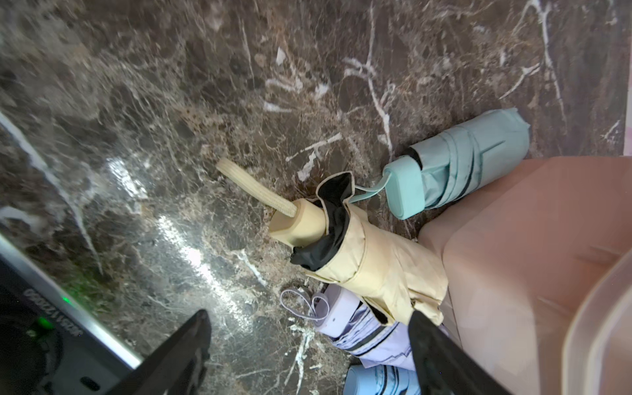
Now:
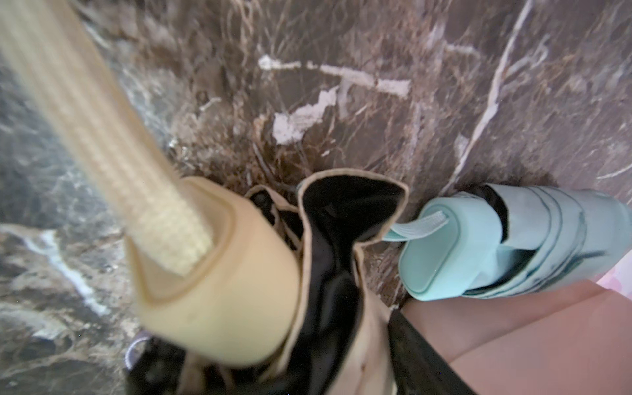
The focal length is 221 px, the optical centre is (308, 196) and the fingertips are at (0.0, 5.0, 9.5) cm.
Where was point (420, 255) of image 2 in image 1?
[392, 197]
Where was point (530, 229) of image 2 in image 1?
[437, 155]
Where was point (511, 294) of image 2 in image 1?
[460, 192]
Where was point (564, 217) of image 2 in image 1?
[456, 139]
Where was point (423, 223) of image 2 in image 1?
[381, 181]
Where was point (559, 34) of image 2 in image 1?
[393, 76]
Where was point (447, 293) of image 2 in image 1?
[416, 208]
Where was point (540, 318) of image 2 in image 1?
[496, 198]
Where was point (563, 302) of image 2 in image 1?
[515, 181]
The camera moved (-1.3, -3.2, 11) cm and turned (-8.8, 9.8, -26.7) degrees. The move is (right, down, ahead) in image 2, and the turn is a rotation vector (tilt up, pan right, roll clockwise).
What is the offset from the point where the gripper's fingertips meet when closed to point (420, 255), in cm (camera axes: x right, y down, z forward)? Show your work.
Match in image 1: (392, 197)
Lens distortion: small
With the camera's turn undone = (392, 197) rotated by (8.8, -9.8, 26.7) degrees = (351, 192)
Parallax in x = 351 - 420 = -69 px
Pixels from centre = 351 - 308 = 43 px
Depth = (focal length * move right - pixels from centre * move ahead) / parallax = (221 * (-1.3) - 43 * 11) / (-69) = (-287.3 - 473) / (-69) = -760.3 / (-69) = 11.0 cm
Right of the camera ~ 5.6 cm
Down from the camera ~ 2.7 cm
Offset = (right, down, depth) - fingertips = (5.6, 2.7, 11.0) - (0.0, 5.0, 9.5) = (5.6, -2.3, 1.5) cm
Between the fingers? no
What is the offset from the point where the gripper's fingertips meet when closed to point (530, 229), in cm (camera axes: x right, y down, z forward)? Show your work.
Match in image 1: (437, 155)
Lens distortion: small
With the camera's turn undone = (437, 155) rotated by (8.8, -9.8, 26.7) degrees = (405, 176)
Parallax in x = 405 - 530 = -125 px
Pixels from centre = 405 - 308 = 97 px
Depth = (focal length * move right - pixels from centre * move ahead) / parallax = (221 * (-1.3) - 97 * 11) / (-125) = (-287.3 - 1067) / (-125) = -1354.3 / (-125) = 10.8 cm
Right of the camera = (x - centre x) * depth / focal length = (530 - 308) * 10.8 / 221 = 10.8 cm
Down from the camera = (y - centre y) * depth / focal length = (229 - 196) * 10.8 / 221 = 1.6 cm
Offset = (right, down, depth) - fingertips = (10.8, 1.6, 10.8) - (0.0, 5.0, 9.5) = (10.8, -3.4, 1.3) cm
Between the fingers? no
